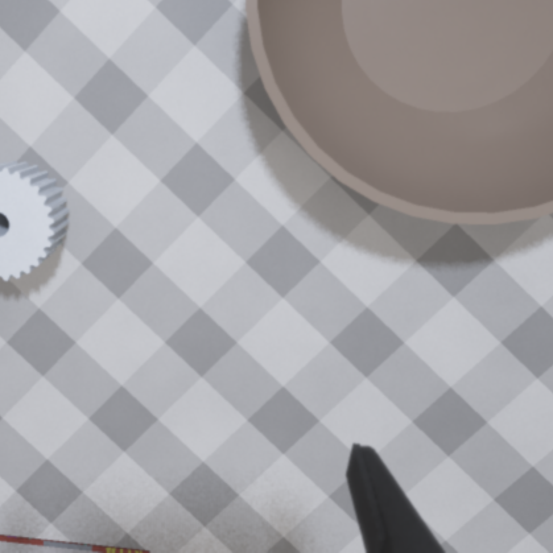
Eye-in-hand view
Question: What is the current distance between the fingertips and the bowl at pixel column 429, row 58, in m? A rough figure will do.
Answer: about 0.16 m

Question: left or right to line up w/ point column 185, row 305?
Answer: right

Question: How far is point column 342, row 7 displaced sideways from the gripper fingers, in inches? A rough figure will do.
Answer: right: 2 in

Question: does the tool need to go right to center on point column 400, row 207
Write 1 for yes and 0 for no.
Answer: 1

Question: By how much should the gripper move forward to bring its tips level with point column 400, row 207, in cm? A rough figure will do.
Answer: about 8 cm

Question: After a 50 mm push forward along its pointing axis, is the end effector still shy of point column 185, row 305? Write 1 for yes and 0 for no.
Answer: 1

